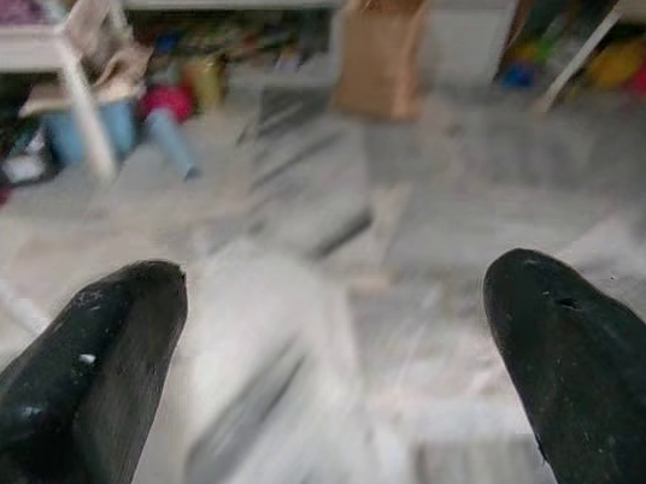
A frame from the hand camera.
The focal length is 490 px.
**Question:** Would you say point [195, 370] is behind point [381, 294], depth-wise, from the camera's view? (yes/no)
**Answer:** No.

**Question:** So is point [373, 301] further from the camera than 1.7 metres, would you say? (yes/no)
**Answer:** No.

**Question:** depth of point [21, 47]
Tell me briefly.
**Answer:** About 1.037 metres from the camera.

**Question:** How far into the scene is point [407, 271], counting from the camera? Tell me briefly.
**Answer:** About 1.101 metres from the camera.

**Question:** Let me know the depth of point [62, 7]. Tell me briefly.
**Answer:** Close to 1.100 metres.

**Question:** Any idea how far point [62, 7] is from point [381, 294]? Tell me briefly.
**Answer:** Just about 0.960 metres.

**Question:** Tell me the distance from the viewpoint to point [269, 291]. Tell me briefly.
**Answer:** 1.043 metres from the camera.

